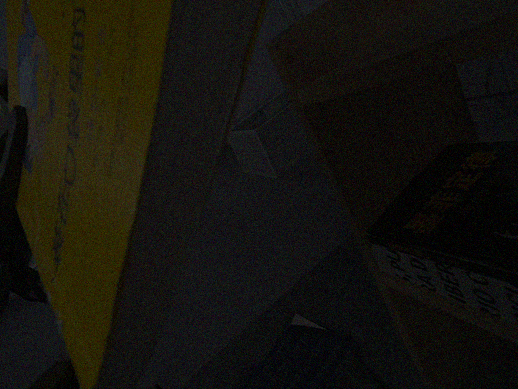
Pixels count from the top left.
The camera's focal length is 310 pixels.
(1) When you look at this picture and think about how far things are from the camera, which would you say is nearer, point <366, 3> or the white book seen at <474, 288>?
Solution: white book seen at <474, 288>
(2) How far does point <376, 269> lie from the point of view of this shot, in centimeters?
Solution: 37.7
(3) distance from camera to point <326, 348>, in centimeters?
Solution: 56.4
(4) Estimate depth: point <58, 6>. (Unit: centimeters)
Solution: 10.4
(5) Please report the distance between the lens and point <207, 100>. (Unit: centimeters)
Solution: 6.0
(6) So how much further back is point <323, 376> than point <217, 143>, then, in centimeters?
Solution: 46.1
